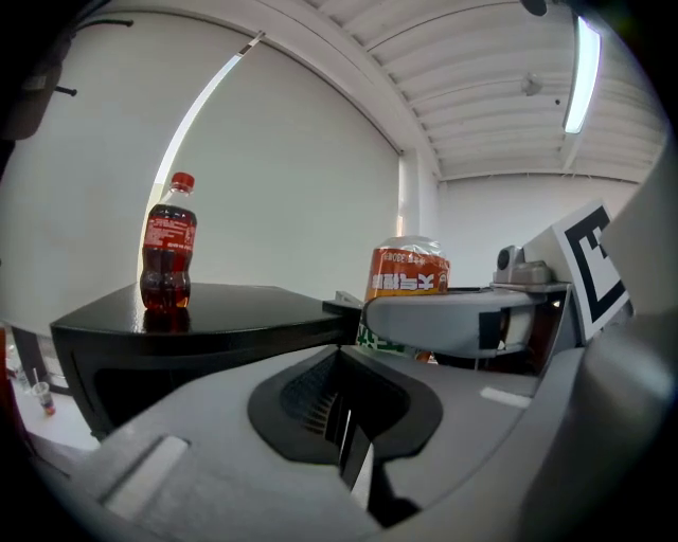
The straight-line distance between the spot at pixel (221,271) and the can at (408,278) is sixty-nine centimetres.
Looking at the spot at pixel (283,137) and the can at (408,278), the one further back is the spot at pixel (283,137).
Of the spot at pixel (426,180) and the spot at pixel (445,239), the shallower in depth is the spot at pixel (426,180).
